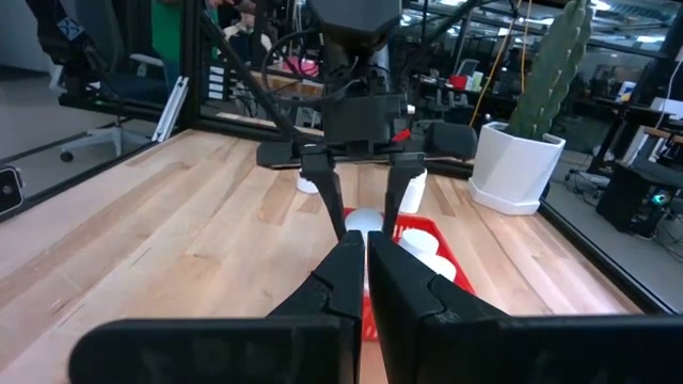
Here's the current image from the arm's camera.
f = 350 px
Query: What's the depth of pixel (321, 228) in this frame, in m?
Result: 0.461 metres
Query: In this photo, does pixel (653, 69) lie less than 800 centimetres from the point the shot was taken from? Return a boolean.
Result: True
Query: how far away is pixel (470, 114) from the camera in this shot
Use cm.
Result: 355.9 centimetres
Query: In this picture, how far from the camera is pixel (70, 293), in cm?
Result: 29.0 centimetres
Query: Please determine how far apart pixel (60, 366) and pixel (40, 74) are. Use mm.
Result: 5398 millimetres
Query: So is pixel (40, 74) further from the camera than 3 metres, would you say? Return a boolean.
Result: True
